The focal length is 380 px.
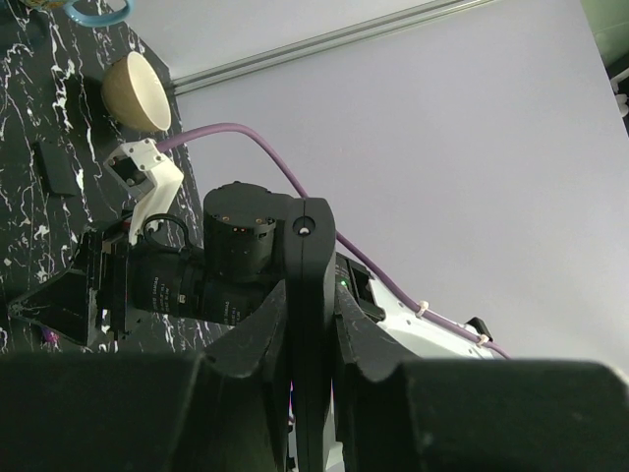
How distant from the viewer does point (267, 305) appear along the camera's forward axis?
117 mm

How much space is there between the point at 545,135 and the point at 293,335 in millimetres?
937

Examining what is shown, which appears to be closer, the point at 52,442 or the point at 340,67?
the point at 52,442

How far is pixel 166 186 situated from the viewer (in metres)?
0.301

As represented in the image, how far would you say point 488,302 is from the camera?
2.762 ft

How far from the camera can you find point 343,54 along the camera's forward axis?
2.940ft

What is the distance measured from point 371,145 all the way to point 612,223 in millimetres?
549

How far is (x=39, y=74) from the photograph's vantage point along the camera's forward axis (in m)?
0.430

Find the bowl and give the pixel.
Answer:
(138, 90)

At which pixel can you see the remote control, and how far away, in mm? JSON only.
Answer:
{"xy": [311, 324], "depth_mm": 101}

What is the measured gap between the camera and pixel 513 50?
0.858 meters

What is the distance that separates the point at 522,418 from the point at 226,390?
3.0 cm

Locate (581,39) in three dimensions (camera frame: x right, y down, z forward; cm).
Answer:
(59.1, -44.5, 84.4)

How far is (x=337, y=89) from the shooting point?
894 millimetres

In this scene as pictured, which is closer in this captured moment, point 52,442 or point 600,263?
point 52,442

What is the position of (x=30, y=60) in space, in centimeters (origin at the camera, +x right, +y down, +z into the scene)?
(-31.8, -20.0, 42.3)

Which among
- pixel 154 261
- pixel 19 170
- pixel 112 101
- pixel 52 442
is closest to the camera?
pixel 52 442

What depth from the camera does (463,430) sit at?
0.100 ft

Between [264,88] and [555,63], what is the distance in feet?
2.173
